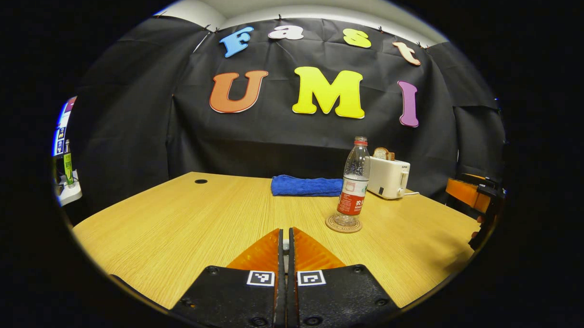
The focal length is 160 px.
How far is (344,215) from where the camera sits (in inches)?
11.91

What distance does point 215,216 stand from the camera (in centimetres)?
27.6

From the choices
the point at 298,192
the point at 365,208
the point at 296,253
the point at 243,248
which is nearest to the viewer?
the point at 296,253

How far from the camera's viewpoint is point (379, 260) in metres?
0.168

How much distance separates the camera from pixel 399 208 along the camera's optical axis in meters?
0.373

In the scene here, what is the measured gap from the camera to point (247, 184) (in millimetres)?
524

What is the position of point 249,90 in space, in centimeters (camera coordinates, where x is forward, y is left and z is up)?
(60.8, 19.5, 38.9)

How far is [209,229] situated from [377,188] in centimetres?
54.1

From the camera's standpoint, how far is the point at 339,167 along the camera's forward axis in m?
0.639

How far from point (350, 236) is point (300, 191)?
0.242m

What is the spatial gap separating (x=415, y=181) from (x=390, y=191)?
350 millimetres

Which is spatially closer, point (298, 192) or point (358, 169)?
point (358, 169)

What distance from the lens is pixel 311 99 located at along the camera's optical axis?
1.964 ft

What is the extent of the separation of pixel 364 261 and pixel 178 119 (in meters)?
0.940

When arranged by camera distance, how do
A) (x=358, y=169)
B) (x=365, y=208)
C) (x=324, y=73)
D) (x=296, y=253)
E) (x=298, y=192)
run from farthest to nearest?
(x=324, y=73), (x=298, y=192), (x=365, y=208), (x=358, y=169), (x=296, y=253)

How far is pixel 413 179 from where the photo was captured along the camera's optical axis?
23.71 inches

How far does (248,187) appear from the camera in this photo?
502mm

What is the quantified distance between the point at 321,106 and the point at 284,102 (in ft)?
0.524

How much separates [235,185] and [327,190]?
318 millimetres

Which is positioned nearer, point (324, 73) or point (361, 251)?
point (361, 251)

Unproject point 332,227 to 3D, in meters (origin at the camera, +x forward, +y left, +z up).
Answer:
(0.280, -0.084, -0.149)

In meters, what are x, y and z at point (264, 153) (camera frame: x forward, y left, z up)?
(0.619, 0.113, 0.051)

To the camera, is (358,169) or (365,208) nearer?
(358,169)
